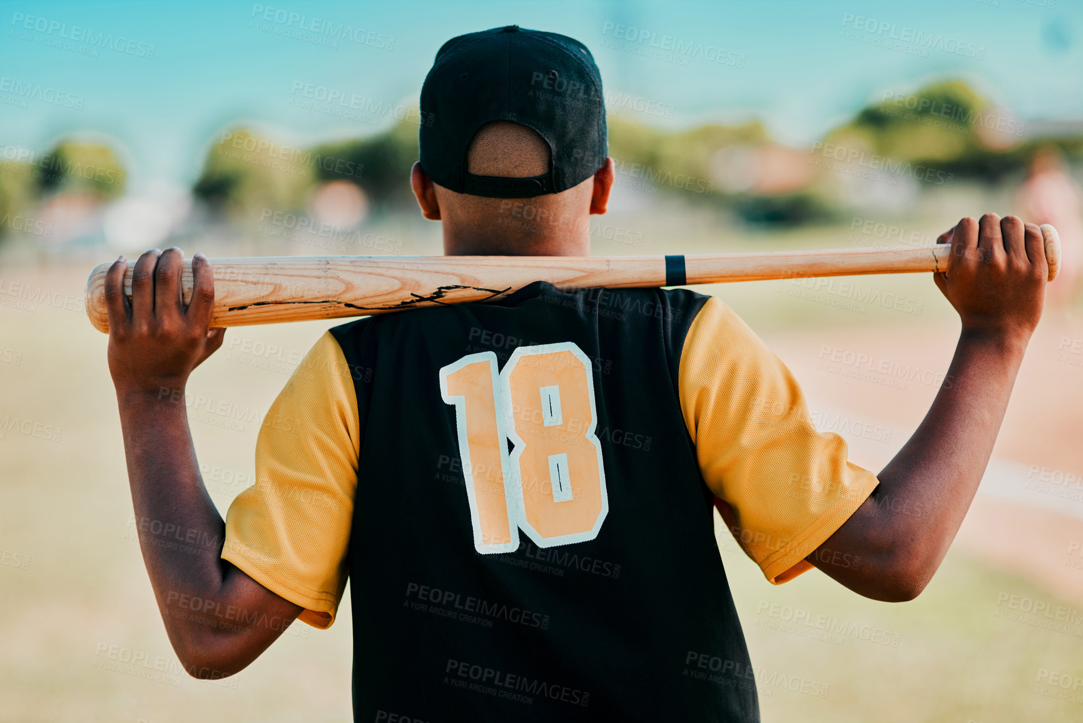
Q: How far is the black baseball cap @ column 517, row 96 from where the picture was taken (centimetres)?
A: About 97.5 centimetres.
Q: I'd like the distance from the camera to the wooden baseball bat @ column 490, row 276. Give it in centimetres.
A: About 100.3 centimetres.
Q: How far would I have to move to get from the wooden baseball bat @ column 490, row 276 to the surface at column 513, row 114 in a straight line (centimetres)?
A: About 13.9 centimetres.
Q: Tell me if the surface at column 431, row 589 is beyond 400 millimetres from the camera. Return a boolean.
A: True
